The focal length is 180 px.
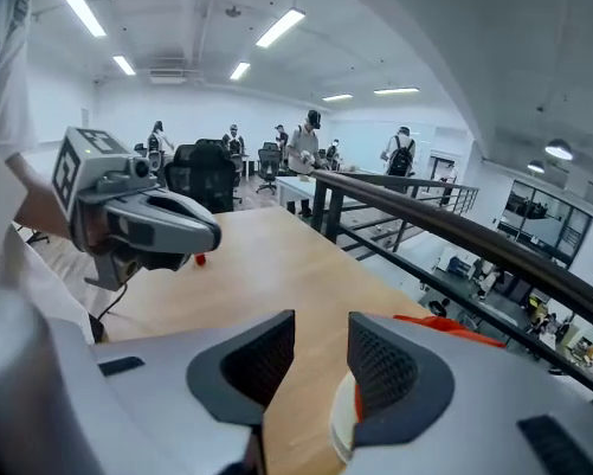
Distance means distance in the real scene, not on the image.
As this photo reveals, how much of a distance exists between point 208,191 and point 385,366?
56.77 inches

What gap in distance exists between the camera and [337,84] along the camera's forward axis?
4.490 m

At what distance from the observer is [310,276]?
22.26 inches

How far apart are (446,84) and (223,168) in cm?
246.5

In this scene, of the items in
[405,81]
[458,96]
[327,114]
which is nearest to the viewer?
[458,96]

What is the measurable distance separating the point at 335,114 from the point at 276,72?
8.296ft

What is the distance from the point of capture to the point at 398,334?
0.066 m

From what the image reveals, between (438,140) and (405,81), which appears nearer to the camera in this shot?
(405,81)

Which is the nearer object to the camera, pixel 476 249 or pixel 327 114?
pixel 476 249

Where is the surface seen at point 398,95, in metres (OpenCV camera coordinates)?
(2.668, -3.895, 3.554)

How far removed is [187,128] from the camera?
4.255m

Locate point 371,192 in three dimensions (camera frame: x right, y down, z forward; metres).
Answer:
(0.287, -0.175, 0.642)

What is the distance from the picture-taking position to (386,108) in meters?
4.196

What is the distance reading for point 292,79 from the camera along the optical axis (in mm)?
4687

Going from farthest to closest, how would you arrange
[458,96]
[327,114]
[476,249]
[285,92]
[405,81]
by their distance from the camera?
[327,114] > [285,92] > [405,81] > [458,96] > [476,249]

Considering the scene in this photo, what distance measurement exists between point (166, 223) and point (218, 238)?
4.5 centimetres

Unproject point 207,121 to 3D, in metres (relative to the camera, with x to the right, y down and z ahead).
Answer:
(-2.650, -3.265, 4.409)

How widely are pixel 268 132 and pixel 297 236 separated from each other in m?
5.680

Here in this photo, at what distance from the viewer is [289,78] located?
461.1 cm

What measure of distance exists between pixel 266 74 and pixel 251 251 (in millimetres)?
6274

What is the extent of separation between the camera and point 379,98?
4133 millimetres

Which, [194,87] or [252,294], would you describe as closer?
[252,294]

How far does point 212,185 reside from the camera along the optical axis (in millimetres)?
1260
